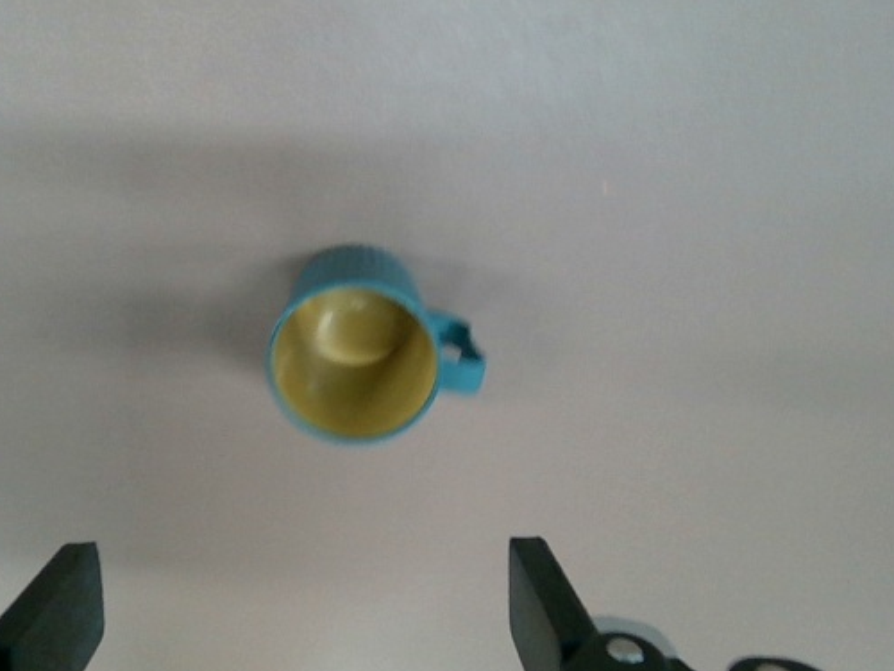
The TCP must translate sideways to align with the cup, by 1.8 centimeters right.
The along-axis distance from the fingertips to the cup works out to 23.3 centimeters.
